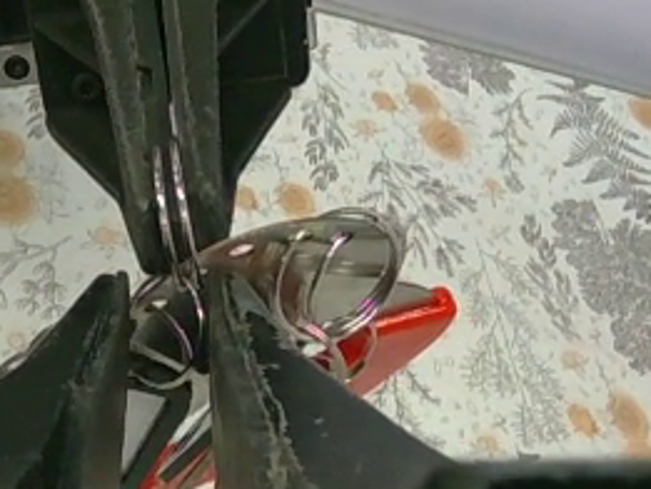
1. Judge whether the point at (x=544, y=150) lies more than 360 millimeters away from the camera. Write 1 for yes and 0 for no.
1
2. Judge whether the point at (x=320, y=81) lies more than 1000 millimeters away from the camera. Write 1 for yes and 0 for no.
0
3. Judge whether the point at (x=460, y=477) lies more than 70 millimeters away from the camera. Write 1 for yes and 0 for no.
0
